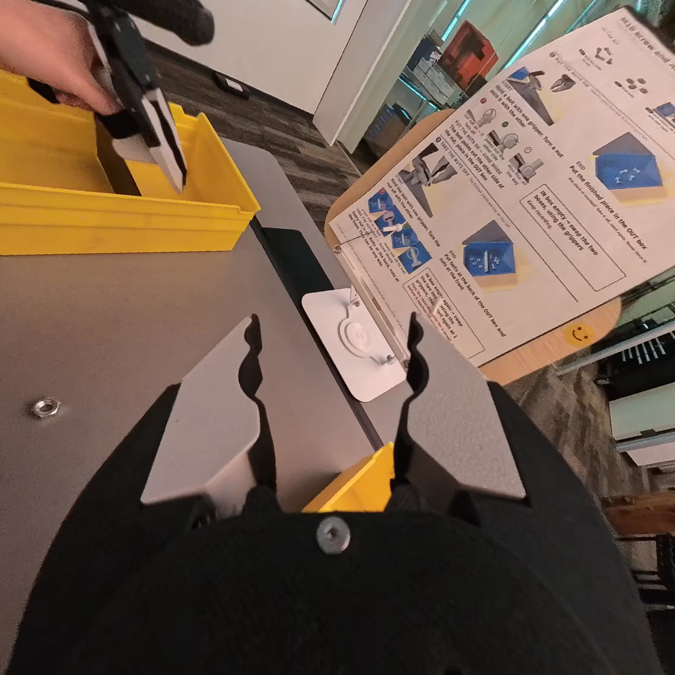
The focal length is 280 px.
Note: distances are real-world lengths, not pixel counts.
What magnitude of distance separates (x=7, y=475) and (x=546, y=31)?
6.409 m

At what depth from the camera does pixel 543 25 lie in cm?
373.2

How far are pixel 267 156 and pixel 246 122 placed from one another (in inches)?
83.17

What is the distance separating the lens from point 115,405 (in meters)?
0.293

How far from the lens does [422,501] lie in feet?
0.229

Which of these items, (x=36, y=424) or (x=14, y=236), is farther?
(x=14, y=236)

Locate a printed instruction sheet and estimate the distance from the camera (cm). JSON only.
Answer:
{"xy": [511, 182], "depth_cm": 32.4}

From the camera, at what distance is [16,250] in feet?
0.991

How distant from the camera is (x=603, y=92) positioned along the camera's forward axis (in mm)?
308

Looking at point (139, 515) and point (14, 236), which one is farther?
point (14, 236)

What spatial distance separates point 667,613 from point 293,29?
3.715m

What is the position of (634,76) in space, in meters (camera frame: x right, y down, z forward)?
(0.327, -0.288, 0.312)

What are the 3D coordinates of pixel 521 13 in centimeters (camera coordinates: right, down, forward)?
(224.3, -394.0, 344.5)

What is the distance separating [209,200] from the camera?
19.52 inches

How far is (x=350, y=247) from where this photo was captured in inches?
16.08

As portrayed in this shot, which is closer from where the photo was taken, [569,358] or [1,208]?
[1,208]

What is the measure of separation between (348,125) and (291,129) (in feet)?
2.682

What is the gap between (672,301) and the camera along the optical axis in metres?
4.519
